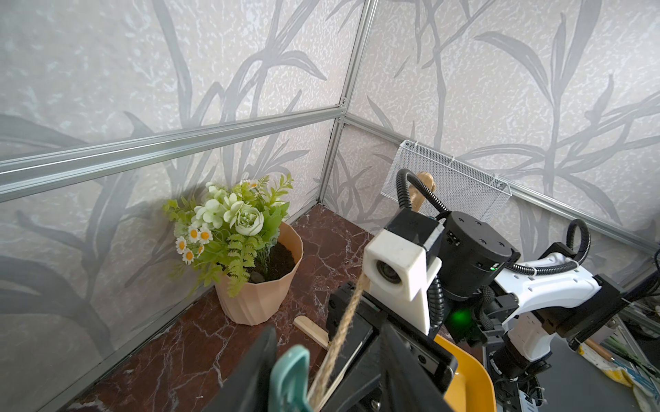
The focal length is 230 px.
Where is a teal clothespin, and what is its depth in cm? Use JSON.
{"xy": [287, 391], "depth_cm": 7.4}
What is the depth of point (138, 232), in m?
0.410
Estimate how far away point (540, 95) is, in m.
0.638
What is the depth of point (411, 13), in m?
0.703
